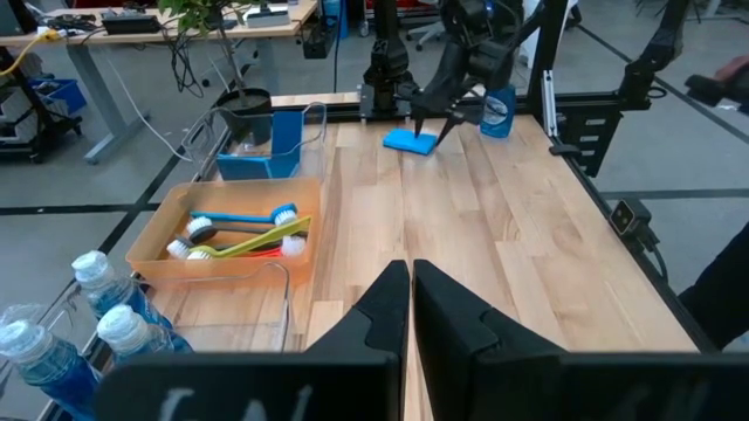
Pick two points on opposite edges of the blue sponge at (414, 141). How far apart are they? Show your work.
True size ≈ 11.2 cm
Opposite edges: (385, 136), (435, 146)
Size in the image = √((435 - 385)² + (146 - 136)²) = 51 px
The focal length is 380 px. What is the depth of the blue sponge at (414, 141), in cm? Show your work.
Depth = focal length × true size / size in the image = 380 × 11.2 / 51 = 83.5 cm
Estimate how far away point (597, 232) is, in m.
0.60
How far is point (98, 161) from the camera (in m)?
2.52
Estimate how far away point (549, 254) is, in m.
0.57
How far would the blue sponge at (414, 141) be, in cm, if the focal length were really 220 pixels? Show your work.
Depth = focal length × true size / size in the image = 220 × 11.2 / 51 = 48.3 cm
